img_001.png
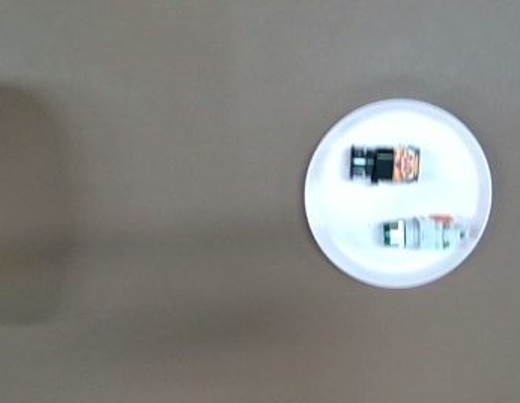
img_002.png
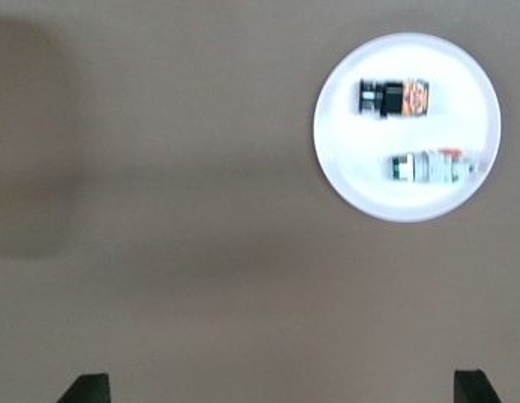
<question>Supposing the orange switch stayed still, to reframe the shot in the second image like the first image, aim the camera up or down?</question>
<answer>up</answer>
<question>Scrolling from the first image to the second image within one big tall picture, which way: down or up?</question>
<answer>down</answer>
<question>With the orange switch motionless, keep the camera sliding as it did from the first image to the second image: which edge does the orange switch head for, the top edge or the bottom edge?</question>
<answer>the top edge</answer>
